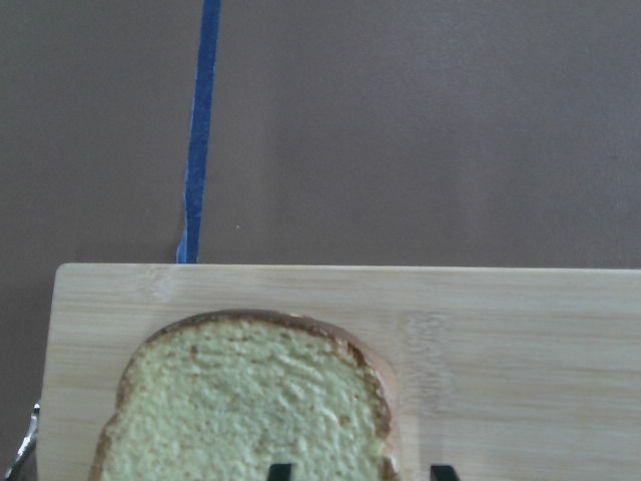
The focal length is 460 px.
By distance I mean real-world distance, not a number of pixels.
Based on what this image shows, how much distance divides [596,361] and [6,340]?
26.1cm

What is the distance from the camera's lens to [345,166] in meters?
0.210

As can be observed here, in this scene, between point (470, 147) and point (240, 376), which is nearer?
point (240, 376)

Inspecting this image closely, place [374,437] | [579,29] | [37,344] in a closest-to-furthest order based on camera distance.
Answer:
1. [374,437]
2. [579,29]
3. [37,344]

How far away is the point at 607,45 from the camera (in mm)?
198

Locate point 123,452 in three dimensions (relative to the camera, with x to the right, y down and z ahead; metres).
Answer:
(-0.071, 0.076, 0.165)

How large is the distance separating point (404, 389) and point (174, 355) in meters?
0.086

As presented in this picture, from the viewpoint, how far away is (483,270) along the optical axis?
0.179m

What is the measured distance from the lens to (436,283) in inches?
7.09

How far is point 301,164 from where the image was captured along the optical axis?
0.214 m

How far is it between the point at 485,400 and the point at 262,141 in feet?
0.478

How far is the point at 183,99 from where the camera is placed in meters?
0.230

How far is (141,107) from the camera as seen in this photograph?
234mm

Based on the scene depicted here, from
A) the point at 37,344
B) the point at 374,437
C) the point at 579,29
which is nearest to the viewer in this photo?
the point at 374,437

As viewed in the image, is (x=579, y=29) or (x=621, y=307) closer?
(x=621, y=307)

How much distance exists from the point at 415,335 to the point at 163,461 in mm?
101

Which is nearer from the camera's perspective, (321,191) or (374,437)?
(374,437)

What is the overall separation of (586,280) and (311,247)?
109mm

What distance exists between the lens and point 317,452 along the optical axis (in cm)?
15.4

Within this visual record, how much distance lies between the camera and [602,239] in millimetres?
186

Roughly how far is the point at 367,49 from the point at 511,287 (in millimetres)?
125

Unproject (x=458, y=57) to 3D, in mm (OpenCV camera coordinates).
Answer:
(61, -82, 209)

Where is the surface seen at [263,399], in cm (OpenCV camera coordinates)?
(-2.0, 5.5, 16.0)
